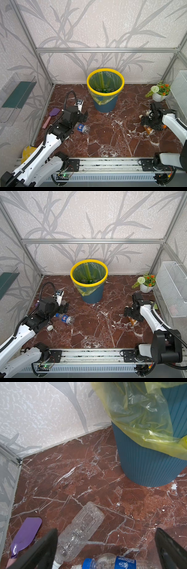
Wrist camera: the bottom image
(1) The blue-labelled bottle located at (118, 562): nearer than 20 centimetres to the end effector's fingertips? (Y/N)
Solution: Y.
